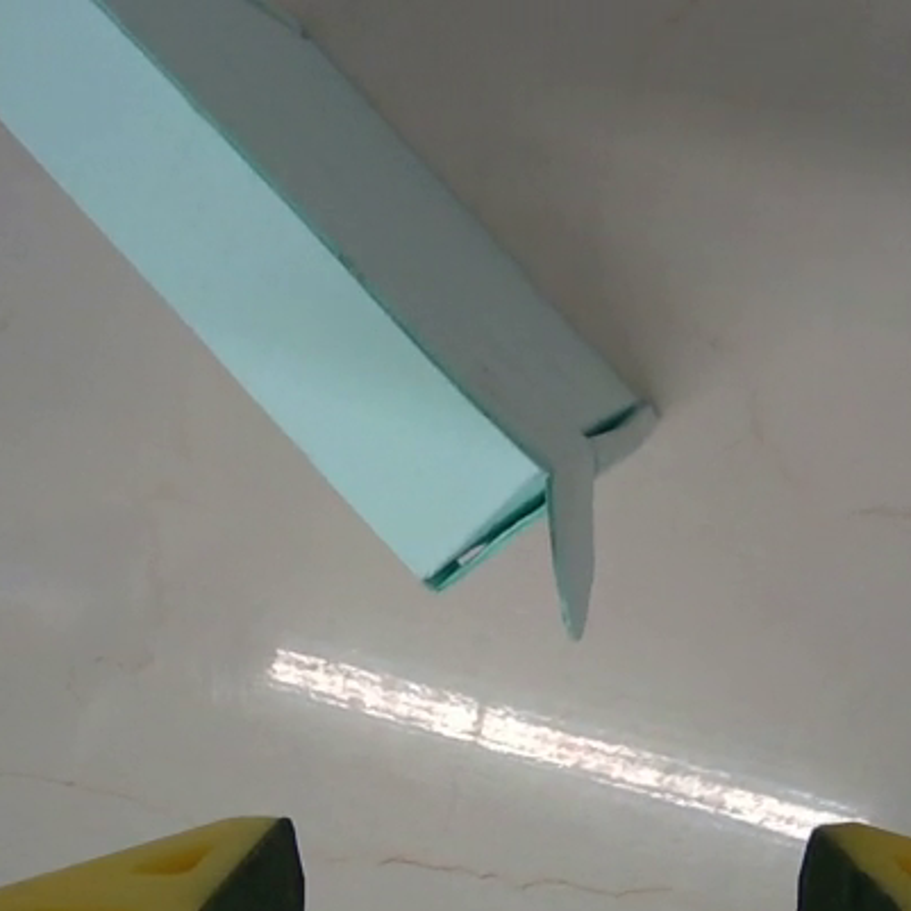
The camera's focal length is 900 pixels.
Question: Going 7 centimetres along the direction the fingers point: short of the paper box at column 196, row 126 still? Reply YES or NO.
Answer: YES

Question: which direction should the robot hand go, and how much, to face the paper box straight on
[cm]
Answer: It needs 6.4 centimetres to the left and 6.8 centimetres up.

